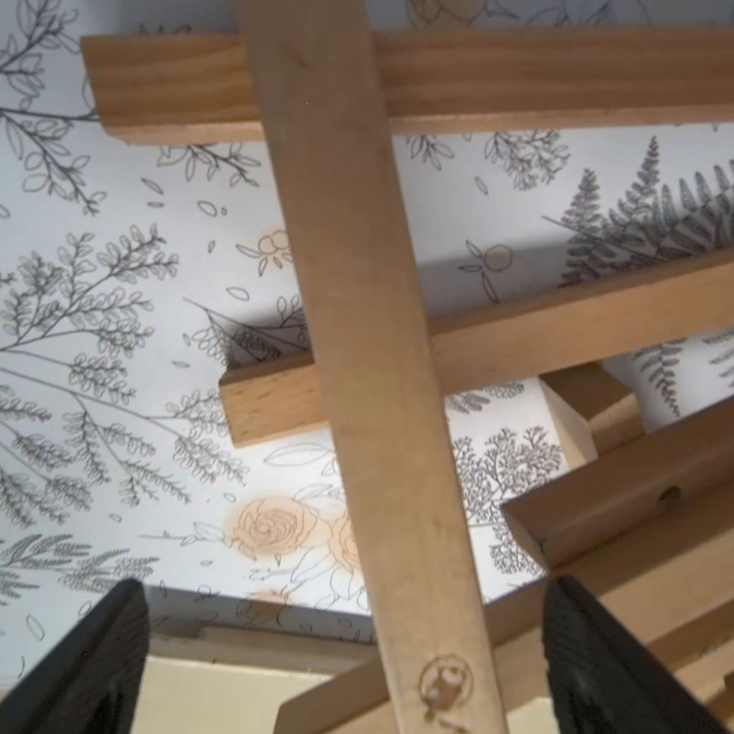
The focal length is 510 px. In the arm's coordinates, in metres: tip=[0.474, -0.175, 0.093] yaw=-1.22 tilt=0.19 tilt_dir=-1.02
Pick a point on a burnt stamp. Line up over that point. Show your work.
Burnt stamp: at (446, 686)
Spot straight below the gripper: (305, 420)
Gap right in the image ≈ 0.017 m
Gap up in the image ≈ -0.011 m
Image right, in the arm's axes = (cos(yaw), sin(yaw)) = (cos(-1.22), sin(-1.22)) = (0.344, -0.939)
Image up, in the arm's axes = (-sin(yaw), cos(yaw)) = (0.939, 0.344)
Move = gap right · image right + gap up · image up = 0.017 · (0.344, -0.939) + (-0.011) · (0.939, 0.344) = (-0.004, -0.020) m
Goal = tip + move = (0.474, -0.175) + (-0.004, -0.020) = (0.470, -0.195) m
Distance to move = √((-0.004)² + (-0.020)²) = 0.02040 m
Already lined up (within 0.02 m)? 0.02040 ≥ 0.02, so no
